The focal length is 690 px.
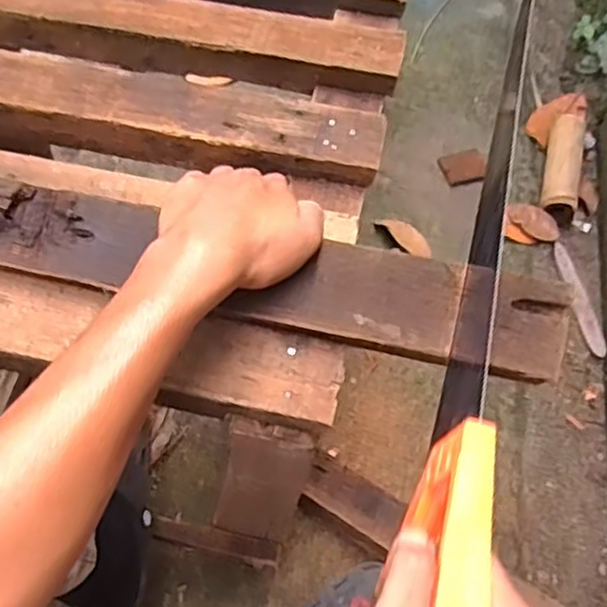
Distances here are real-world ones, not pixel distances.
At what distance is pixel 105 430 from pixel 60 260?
0.168 meters

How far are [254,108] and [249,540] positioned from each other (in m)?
0.445

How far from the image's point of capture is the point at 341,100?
24.15 inches

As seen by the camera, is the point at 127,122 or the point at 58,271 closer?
the point at 58,271

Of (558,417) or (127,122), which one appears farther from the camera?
(558,417)

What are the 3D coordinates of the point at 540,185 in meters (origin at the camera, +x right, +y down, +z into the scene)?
(0.350, -0.177, 1.143)

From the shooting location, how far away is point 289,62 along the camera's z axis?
0.607 m

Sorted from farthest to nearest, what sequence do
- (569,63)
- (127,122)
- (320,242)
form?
(569,63), (127,122), (320,242)

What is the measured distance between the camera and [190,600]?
75.5cm

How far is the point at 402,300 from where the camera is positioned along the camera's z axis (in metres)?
0.444

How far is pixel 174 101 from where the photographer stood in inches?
22.09

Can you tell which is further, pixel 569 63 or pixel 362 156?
pixel 569 63

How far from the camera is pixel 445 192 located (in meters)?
1.123

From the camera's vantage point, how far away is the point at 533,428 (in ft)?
3.075

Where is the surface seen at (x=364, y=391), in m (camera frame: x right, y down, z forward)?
(0.074, 0.118, 0.929)

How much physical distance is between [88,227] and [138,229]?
0.112 feet

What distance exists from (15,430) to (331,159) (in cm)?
33.5

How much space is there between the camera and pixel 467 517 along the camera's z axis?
31.9cm

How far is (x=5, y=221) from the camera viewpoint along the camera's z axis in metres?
0.446

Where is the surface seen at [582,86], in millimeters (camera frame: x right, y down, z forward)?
(449, -356, 1264)

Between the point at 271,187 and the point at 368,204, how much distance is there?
2.236ft

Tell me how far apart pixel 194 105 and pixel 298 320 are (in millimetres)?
224

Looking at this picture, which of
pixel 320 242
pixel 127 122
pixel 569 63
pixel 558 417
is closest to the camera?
pixel 320 242
